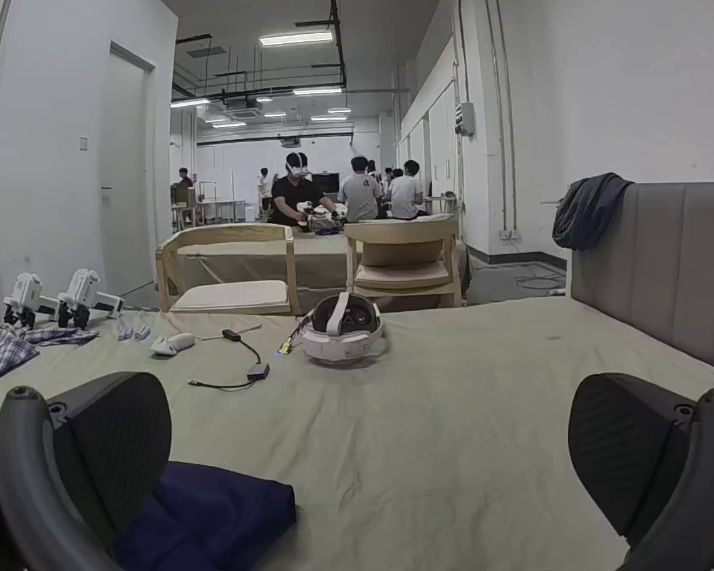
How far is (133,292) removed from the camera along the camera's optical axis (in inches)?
122.14

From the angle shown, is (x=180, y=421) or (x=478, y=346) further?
(x=478, y=346)

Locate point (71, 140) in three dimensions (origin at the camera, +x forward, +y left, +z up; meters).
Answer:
(1.965, 2.172, 0.947)

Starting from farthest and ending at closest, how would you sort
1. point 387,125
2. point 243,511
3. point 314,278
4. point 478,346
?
point 387,125
point 314,278
point 478,346
point 243,511

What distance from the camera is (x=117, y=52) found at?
7.529 ft

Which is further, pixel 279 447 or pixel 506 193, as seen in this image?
pixel 506 193

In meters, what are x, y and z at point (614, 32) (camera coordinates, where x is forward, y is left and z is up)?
(1.740, -2.000, 1.816)

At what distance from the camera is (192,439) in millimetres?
516

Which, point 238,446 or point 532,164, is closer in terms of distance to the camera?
point 238,446

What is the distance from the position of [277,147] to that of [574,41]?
588.8 centimetres

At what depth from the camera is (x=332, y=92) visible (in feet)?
22.295

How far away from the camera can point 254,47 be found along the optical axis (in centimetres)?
670.9

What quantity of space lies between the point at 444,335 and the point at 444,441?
0.429 m

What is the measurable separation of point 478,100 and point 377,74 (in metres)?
4.645

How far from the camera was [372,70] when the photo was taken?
23.457ft

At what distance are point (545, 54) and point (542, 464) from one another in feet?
12.827

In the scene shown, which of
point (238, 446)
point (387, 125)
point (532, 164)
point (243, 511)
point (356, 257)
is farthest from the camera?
point (387, 125)

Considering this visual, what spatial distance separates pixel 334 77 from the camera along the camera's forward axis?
7217mm

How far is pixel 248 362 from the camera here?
2.640 ft

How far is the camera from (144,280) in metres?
3.324

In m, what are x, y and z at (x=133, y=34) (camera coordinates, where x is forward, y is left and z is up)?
(2.389, 2.226, 2.264)

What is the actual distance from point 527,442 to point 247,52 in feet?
29.013

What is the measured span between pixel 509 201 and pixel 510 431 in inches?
142.12
